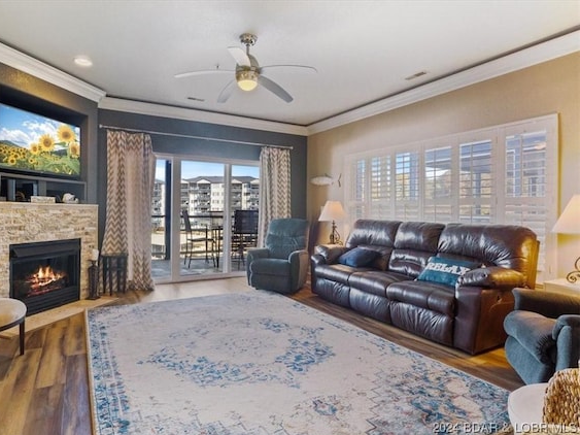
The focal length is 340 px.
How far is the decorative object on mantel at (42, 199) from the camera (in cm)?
395.6
